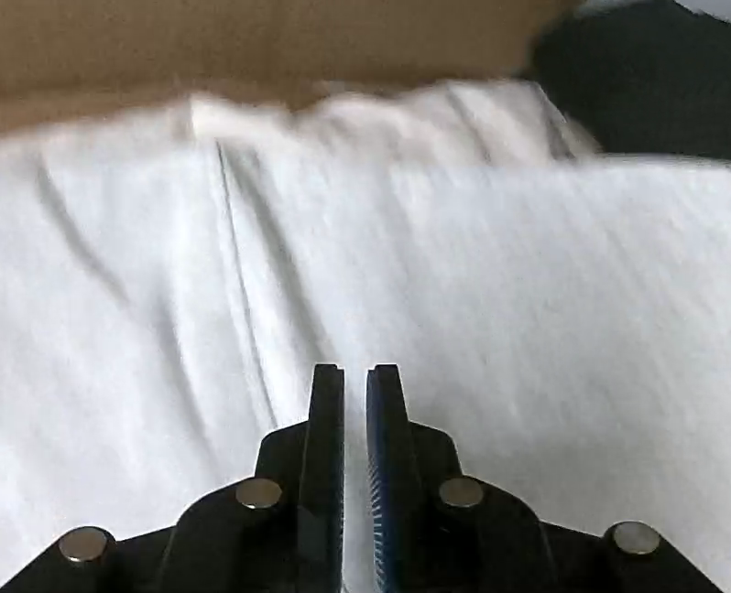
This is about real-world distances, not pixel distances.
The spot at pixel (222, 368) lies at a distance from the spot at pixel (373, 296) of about two inches.
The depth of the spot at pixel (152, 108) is six inches.
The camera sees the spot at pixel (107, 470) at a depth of five inches.
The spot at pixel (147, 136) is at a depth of six inches.
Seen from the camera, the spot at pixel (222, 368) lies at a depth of six inches.
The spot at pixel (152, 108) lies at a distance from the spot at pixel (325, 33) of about three inches.
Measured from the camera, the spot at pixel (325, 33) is seven inches away.
